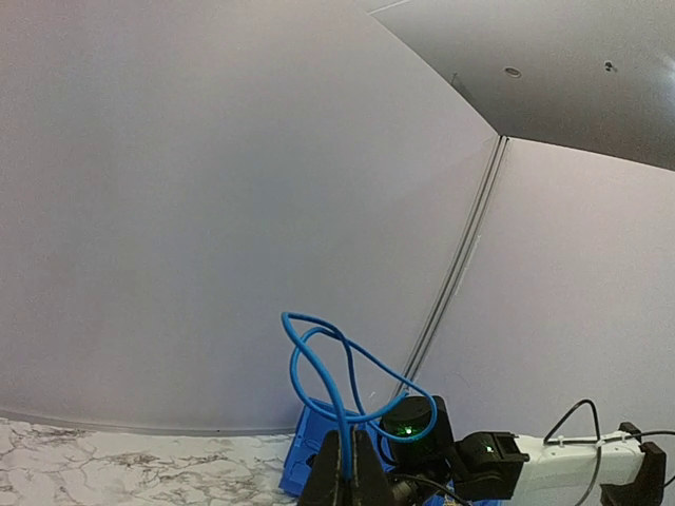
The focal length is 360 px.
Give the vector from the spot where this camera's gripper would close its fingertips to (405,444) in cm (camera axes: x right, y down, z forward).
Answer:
(6.3, 13.9, 24.0)

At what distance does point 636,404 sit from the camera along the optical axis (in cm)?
54.5

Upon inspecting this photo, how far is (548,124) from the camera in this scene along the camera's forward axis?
2518 mm

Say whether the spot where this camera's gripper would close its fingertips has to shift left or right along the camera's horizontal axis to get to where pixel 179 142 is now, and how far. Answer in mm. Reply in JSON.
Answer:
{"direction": "left", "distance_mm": 264}

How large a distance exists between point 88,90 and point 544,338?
1.046m

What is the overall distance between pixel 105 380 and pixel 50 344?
4.96 inches

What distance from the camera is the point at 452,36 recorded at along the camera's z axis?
2011mm

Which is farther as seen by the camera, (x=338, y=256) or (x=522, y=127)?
(x=522, y=127)

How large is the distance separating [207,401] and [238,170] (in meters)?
0.470

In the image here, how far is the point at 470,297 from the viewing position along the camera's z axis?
0.954m

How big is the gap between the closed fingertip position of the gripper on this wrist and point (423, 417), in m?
0.276

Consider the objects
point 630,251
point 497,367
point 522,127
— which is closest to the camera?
point 630,251

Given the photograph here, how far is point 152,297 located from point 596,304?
0.925 metres

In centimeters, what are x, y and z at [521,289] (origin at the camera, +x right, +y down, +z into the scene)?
(45.9, 7.6, 84.3)

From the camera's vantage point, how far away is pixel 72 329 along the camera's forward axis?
476 mm

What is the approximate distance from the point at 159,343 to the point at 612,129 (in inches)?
117.21

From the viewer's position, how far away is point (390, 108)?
716mm

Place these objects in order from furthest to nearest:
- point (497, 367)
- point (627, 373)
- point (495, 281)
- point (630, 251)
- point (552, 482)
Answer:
point (495, 281)
point (497, 367)
point (630, 251)
point (627, 373)
point (552, 482)

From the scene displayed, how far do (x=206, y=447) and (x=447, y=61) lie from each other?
2788 mm

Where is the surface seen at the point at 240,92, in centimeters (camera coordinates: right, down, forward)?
(-17.3, -28.2, 53.6)

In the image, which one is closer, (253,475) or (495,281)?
(253,475)

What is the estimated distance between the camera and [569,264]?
0.754 meters

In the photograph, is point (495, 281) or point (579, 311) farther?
point (495, 281)

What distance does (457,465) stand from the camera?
0.326m

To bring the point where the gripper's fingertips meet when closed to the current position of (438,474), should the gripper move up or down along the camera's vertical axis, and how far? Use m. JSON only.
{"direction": "down", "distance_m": 0.183}

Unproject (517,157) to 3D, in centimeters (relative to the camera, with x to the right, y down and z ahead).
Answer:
(50.2, -29.7, 92.2)

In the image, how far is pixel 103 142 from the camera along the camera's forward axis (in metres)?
0.437
